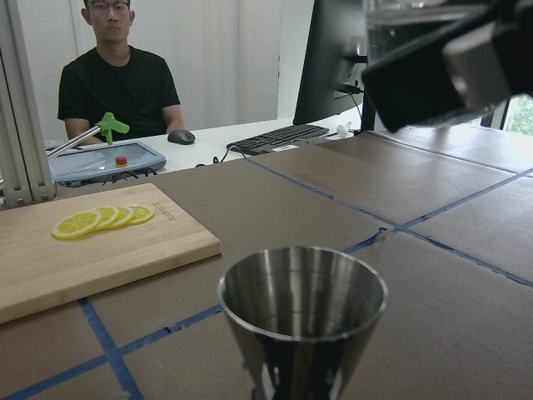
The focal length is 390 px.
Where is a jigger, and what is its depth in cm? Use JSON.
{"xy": [304, 307], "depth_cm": 14.6}
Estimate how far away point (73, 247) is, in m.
0.44
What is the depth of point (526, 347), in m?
0.34
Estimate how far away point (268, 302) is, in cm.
14.3
